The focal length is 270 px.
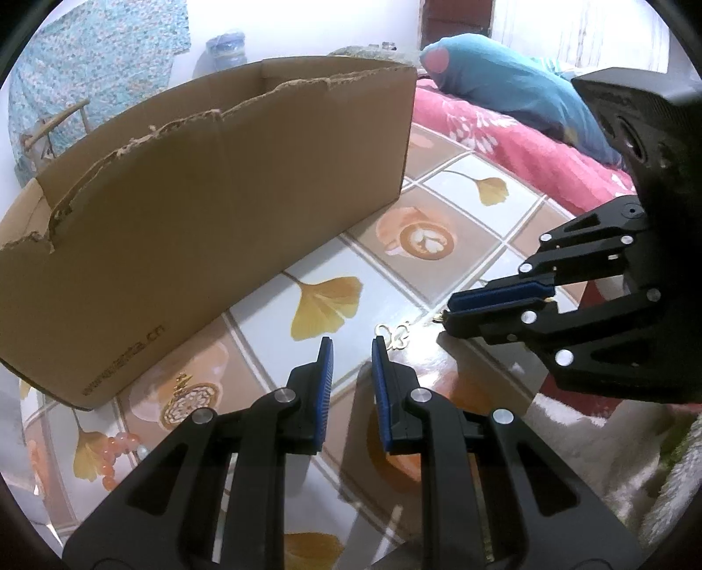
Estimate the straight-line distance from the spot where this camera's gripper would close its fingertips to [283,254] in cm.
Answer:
7.0

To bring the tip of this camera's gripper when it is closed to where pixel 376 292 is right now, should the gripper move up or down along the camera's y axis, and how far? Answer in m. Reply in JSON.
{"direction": "up", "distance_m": 0.027}

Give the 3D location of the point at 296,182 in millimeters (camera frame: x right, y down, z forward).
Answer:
(-29, -49, 130)

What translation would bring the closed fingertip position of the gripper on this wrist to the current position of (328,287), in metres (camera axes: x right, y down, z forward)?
(-0.015, -0.029, 0.029)

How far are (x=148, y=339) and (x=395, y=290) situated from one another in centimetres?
14.4

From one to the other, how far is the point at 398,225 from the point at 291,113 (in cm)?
11.8

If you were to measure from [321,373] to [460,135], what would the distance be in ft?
1.223

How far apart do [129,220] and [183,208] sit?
2.4cm

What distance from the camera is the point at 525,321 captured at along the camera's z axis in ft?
0.320

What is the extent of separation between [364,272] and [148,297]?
0.124 m

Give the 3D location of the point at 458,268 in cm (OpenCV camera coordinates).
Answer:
(7.0, -0.7, 17.1)

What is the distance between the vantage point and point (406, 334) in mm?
140

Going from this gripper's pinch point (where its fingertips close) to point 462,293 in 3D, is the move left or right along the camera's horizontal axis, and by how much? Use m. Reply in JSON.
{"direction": "right", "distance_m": 0.059}

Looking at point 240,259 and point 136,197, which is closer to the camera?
point 136,197

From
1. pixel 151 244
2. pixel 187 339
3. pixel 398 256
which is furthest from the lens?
pixel 398 256

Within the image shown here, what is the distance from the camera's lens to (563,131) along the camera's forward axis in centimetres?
30.9

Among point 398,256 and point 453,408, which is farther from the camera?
point 398,256

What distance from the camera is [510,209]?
209 mm

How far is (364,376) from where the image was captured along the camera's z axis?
0.125 metres

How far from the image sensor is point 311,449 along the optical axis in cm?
6.5

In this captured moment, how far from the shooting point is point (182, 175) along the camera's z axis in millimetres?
82

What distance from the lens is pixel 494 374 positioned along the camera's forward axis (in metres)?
0.123

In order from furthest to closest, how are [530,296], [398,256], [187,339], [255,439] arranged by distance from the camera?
[398,256] → [187,339] → [530,296] → [255,439]

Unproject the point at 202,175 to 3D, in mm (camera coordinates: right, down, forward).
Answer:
(-60, -41, 88)

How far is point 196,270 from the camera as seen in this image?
4.49 inches

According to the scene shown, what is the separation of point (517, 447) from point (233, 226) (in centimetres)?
13.9
